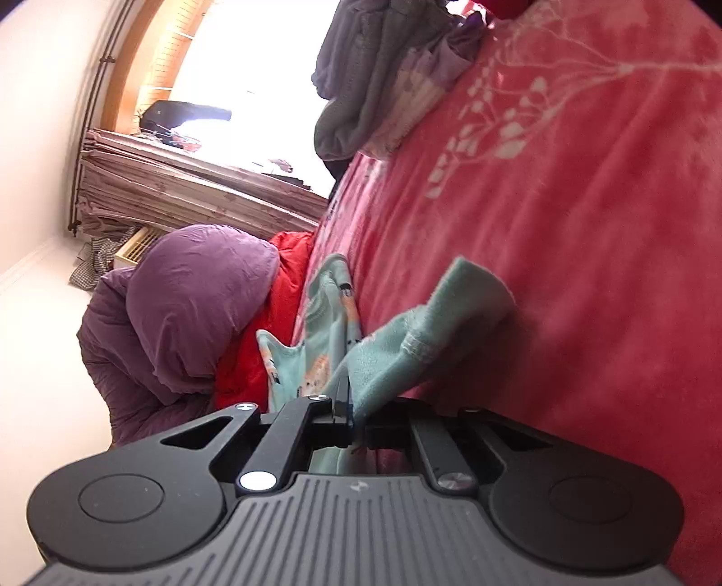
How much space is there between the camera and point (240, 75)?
2.68m

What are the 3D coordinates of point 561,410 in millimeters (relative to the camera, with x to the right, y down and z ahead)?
(68, 35, 93)

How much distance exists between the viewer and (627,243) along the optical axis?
8.4 centimetres

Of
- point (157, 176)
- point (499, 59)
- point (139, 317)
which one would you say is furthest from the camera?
point (157, 176)

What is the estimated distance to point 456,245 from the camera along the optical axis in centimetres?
19.0

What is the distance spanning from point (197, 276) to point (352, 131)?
51.7 centimetres

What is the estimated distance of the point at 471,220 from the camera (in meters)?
0.18

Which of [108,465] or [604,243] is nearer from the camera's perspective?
[108,465]

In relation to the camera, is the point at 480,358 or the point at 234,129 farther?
the point at 234,129

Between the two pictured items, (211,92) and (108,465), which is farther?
(211,92)

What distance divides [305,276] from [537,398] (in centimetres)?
80.7

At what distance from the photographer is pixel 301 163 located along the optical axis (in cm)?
321.4

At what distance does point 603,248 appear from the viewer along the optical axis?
0.308 ft

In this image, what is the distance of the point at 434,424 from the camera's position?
8.1cm

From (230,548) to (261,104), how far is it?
365.3 centimetres

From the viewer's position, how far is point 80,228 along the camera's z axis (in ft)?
6.81

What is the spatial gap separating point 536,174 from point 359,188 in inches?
17.62

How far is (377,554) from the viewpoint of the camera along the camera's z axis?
3.8cm

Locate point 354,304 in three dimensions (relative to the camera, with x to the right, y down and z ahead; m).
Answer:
(-0.003, 0.000, 0.317)

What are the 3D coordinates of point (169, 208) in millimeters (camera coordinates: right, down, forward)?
(-1330, -686, 2060)

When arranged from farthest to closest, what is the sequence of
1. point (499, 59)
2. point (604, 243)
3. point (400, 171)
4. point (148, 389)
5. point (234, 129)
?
point (234, 129) → point (148, 389) → point (400, 171) → point (499, 59) → point (604, 243)

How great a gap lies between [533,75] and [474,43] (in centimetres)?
14.6
